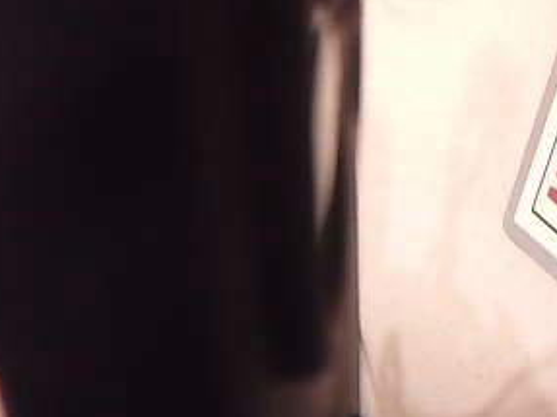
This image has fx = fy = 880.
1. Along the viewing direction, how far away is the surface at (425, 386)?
~0.330 meters.
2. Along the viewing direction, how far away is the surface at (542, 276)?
~0.267 meters.
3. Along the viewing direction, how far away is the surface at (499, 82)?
~0.306 meters.
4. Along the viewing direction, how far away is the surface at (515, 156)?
~0.288 meters.
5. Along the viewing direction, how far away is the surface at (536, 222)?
~0.240 meters.
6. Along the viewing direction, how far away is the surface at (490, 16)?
~0.320 meters.
